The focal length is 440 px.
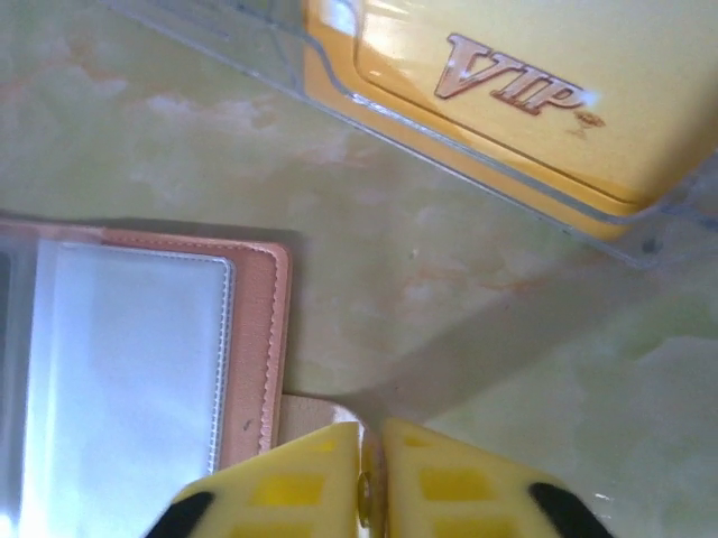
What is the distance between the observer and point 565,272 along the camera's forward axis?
0.352 ft

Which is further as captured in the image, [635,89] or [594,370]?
[594,370]

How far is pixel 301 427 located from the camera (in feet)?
0.393

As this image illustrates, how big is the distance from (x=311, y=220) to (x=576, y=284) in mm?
70

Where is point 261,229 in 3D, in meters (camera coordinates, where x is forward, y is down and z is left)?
(0.124, -0.011, 0.028)

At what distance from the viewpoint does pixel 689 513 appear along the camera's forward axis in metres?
0.102

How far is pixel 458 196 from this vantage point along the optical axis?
0.112 m

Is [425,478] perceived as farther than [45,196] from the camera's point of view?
No

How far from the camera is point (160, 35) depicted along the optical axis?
13.0 cm

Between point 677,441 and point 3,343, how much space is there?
7.29 inches

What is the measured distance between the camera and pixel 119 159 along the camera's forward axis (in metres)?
0.133

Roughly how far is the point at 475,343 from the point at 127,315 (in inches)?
3.78

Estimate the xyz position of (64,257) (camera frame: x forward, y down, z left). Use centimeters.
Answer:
(12.6, -0.4, 8.7)

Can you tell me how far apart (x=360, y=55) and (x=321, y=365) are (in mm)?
79

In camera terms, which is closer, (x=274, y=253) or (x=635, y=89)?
(x=635, y=89)

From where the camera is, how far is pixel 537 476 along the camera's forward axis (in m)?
0.066

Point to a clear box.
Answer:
[224,38]

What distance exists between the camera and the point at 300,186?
121 mm
